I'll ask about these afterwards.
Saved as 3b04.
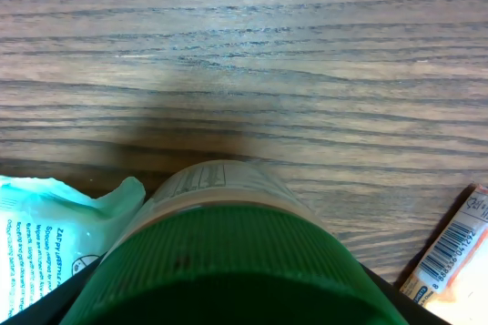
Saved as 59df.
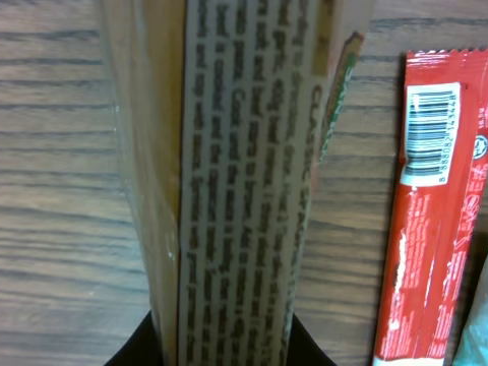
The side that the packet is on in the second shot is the right.
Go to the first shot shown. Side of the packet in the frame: right.
